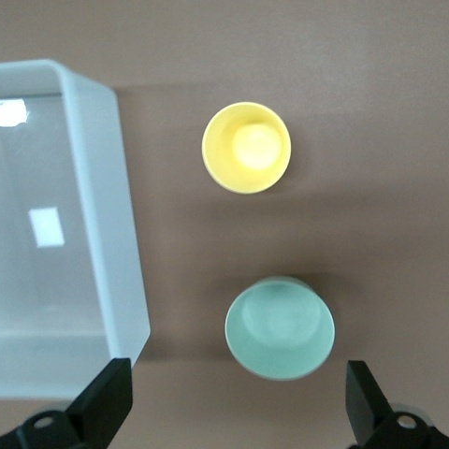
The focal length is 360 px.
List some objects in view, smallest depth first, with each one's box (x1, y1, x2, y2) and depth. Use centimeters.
- yellow cup: [202, 102, 291, 194]; 38.8 cm
- teal cup: [224, 277, 335, 380]; 44.6 cm

